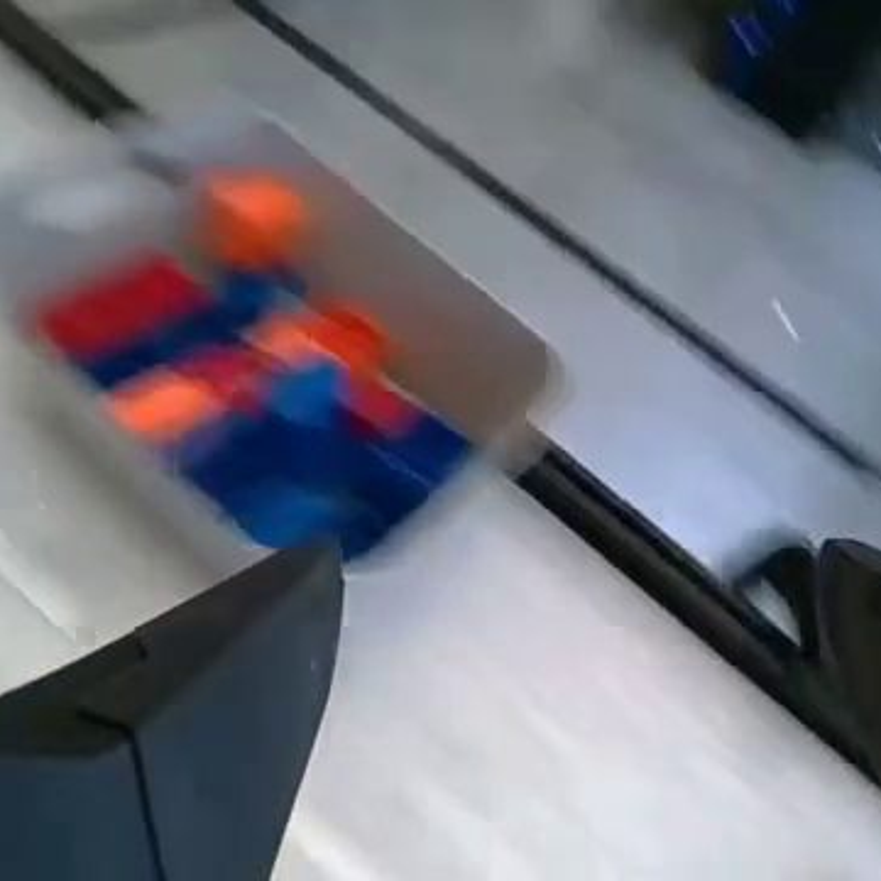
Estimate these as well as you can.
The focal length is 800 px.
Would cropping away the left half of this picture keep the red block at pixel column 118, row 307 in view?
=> no
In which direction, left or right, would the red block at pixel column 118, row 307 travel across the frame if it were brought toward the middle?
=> right
